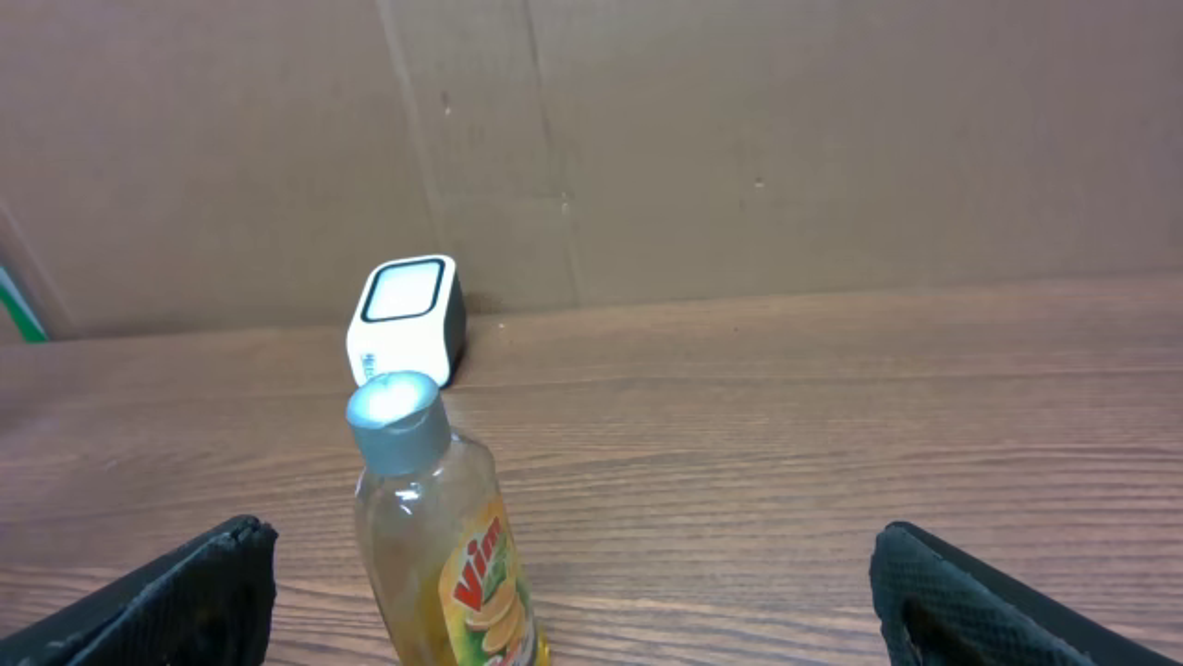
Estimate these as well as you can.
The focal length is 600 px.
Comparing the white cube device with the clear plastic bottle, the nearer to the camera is the clear plastic bottle.
